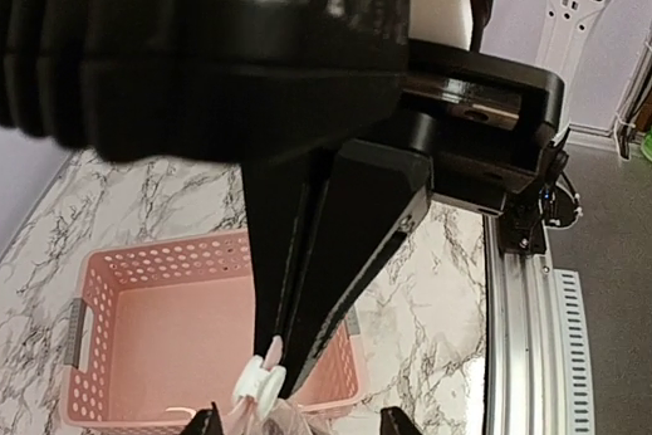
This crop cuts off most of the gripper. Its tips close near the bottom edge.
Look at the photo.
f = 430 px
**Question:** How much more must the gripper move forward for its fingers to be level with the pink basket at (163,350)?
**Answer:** about 0.283 m

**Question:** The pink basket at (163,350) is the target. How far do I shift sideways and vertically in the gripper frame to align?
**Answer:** 0.154 m left and 0.253 m down

